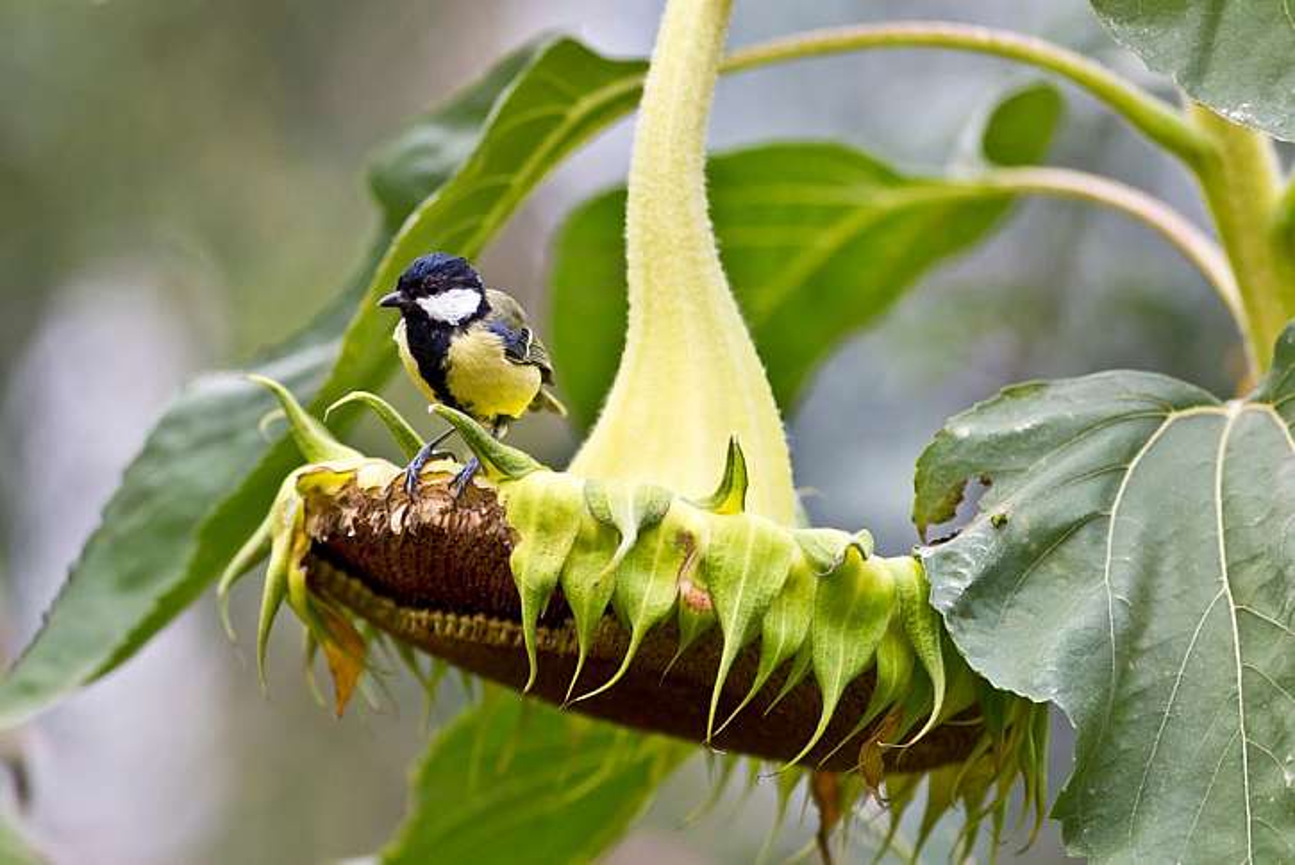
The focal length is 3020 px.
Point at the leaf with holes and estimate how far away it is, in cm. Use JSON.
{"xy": [1135, 597], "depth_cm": 86.2}
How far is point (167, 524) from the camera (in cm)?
104.7
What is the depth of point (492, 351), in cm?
90.5
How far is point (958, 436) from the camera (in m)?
0.911
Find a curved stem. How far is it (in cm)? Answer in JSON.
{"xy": [1001, 47], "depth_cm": 104.8}
